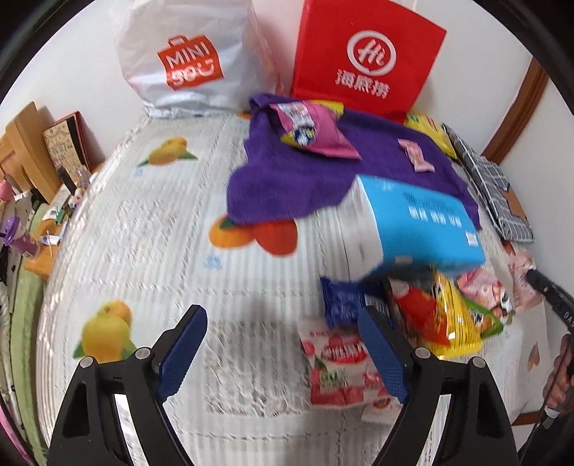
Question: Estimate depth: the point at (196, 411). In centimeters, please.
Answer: It's 12 centimeters away.

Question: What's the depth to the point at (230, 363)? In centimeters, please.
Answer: The depth is 14 centimeters.

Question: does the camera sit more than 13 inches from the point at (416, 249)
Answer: no

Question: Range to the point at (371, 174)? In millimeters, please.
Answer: Roughly 273 millimeters from the viewpoint.

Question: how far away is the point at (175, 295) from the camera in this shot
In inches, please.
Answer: Roughly 7 inches.

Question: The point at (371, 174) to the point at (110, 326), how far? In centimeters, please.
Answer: That's roughly 34 centimeters.

